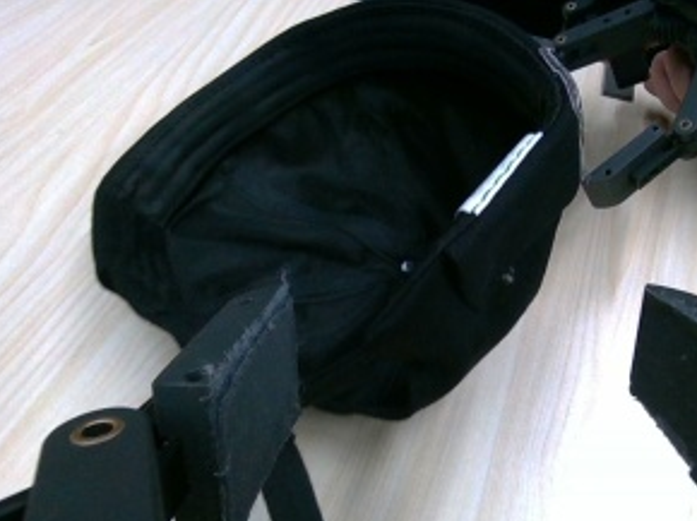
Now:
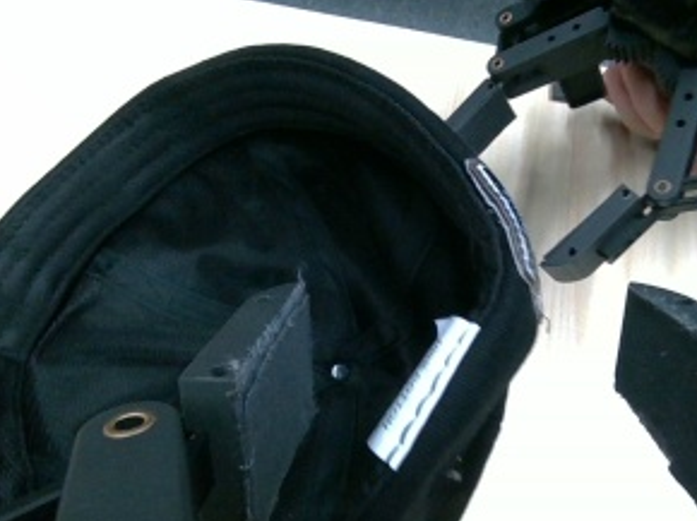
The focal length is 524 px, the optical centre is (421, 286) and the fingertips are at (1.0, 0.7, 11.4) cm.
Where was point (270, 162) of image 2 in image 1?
[370, 102]
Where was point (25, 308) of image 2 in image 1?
[170, 186]
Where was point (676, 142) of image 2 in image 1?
out of view
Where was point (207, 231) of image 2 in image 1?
[311, 154]
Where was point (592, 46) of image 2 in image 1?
[639, 28]
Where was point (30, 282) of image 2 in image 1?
[178, 165]
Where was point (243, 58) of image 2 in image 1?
[370, 6]
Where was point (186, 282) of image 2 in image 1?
[289, 191]
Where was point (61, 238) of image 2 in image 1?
[206, 136]
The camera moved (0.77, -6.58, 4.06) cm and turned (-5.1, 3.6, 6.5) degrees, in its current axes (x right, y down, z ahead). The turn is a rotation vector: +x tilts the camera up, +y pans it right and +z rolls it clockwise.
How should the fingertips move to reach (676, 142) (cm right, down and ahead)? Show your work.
In image 1: out of view, so can't triangulate
Depth by eye ≈ 17.8 cm
Right of the camera = (x - centre x) · depth / focal length = (676 - 421) · 17.8 / 524 = 8.7 cm
Down from the camera = (y - centre y) · depth / focal length = (142 - 286) · 17.8 / 524 = -4.9 cm
Offset = (right, down, depth) - fingertips = (8.7, -4.9, 17.8) - (1.0, 0.7, 11.4) = (7.7, -5.6, 6.4) cm
Between the fingers? no
